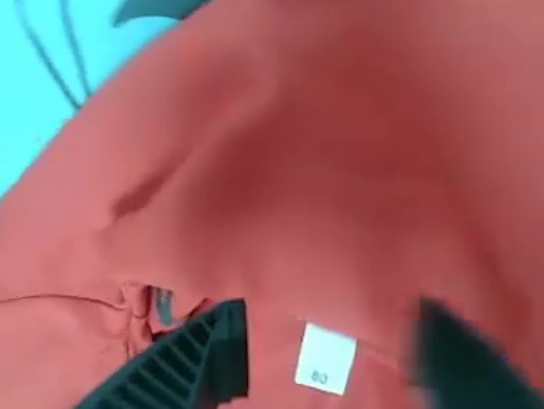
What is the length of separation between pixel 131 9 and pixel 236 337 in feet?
0.40

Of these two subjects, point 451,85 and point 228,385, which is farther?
point 451,85

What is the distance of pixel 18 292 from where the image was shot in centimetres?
19.3

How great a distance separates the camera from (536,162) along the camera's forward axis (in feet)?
0.58

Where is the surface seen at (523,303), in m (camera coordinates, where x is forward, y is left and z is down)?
(0.178, -0.071, 0.028)

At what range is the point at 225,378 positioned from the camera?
11.8 centimetres

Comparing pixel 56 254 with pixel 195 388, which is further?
pixel 56 254

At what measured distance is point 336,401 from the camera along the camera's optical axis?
0.19 metres

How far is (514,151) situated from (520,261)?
0.102 feet

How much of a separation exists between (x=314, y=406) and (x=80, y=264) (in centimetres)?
8.4

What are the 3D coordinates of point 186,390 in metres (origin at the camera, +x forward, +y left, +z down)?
(0.103, 0.014, 0.030)

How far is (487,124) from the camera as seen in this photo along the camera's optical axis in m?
0.18

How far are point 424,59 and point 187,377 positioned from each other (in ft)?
0.37

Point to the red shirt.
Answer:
[384, 140]

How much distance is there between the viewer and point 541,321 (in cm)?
18.0

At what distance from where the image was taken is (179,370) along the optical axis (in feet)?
0.36

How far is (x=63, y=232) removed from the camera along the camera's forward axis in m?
0.18

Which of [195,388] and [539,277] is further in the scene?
[539,277]
